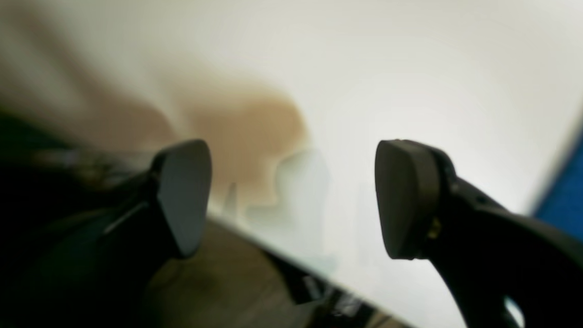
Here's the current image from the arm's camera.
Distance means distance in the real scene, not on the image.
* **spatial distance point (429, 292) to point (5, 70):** 11.1 inches
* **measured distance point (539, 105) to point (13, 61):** 11.9 inches
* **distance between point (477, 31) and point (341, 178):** 4.4 inches
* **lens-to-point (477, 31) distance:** 6.0 inches
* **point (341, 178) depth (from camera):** 6.3 inches
